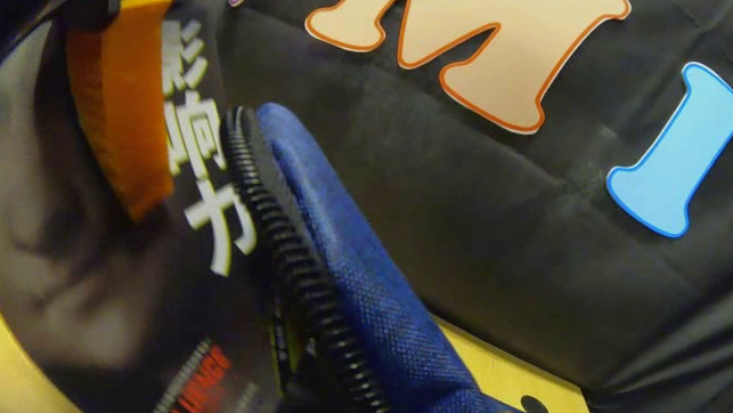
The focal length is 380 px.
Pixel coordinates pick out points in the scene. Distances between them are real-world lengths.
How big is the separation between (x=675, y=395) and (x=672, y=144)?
56.6 cm

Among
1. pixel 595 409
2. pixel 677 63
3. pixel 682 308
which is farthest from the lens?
pixel 595 409

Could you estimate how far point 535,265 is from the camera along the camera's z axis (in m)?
0.470

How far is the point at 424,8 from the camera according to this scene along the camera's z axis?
1.399 feet

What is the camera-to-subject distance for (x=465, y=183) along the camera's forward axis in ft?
1.558

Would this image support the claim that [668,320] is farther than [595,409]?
No

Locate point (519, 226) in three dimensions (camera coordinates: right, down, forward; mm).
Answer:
(207, 29, 464)

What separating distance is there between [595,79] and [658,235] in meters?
0.275

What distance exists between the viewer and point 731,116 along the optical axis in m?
0.322

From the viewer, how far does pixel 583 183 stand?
0.421m

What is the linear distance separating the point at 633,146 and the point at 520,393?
444mm

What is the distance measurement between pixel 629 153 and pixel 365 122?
366 millimetres

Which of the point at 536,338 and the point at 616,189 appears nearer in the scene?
the point at 616,189

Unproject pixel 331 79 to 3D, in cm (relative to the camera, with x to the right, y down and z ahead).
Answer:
(-6.4, -20.7, 50.3)

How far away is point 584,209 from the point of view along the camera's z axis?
0.428m

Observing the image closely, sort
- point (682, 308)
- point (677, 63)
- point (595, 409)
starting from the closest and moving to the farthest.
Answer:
point (677, 63)
point (682, 308)
point (595, 409)

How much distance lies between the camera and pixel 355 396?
3.32 inches

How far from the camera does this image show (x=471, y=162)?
465 mm

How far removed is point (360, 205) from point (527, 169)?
0.792 ft

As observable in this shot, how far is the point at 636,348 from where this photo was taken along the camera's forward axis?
0.442m

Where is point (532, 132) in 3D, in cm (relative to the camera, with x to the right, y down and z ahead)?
(20.6, -11.4, 42.8)

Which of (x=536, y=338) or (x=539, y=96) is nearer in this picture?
(x=539, y=96)

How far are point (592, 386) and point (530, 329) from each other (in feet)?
0.671
